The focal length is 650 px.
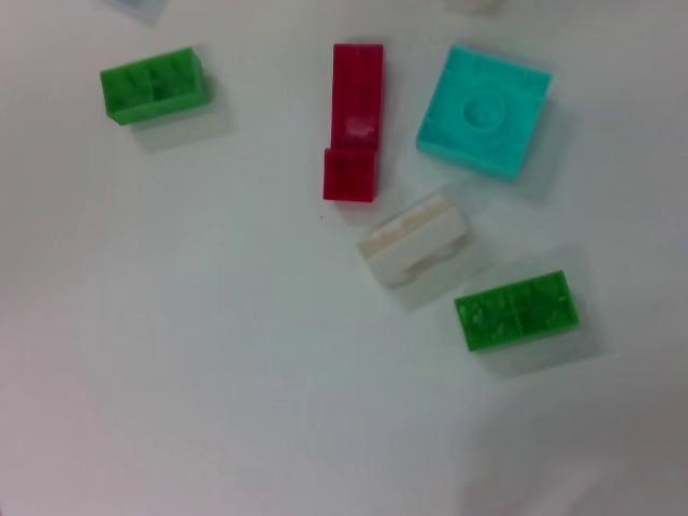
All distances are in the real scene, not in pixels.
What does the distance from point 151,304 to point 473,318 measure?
103mm

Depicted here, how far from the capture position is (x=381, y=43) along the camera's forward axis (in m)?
0.215

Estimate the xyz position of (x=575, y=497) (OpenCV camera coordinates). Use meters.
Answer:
(0.063, 0.066, 0.185)

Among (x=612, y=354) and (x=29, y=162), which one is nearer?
(x=612, y=354)

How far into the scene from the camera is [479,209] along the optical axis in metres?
0.202

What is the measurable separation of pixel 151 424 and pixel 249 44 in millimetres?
128

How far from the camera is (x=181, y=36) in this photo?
0.226 meters

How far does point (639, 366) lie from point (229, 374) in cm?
12.2

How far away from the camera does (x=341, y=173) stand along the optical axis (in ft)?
0.660

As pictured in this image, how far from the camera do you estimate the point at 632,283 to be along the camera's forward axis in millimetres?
192

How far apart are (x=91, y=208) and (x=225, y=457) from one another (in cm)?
9.4

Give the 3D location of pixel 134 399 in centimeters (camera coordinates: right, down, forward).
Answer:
(-6.8, 4.3, 20.7)

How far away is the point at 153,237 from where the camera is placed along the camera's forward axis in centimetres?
21.5

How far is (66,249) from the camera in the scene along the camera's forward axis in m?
0.219

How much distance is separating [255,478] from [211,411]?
25 millimetres

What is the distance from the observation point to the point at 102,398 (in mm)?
208

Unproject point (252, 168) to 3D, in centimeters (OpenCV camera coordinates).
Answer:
(-3.2, -3.1, 21.5)

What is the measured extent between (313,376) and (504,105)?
100 millimetres

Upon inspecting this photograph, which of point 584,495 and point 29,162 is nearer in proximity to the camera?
point 584,495

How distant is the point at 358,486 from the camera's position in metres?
0.193
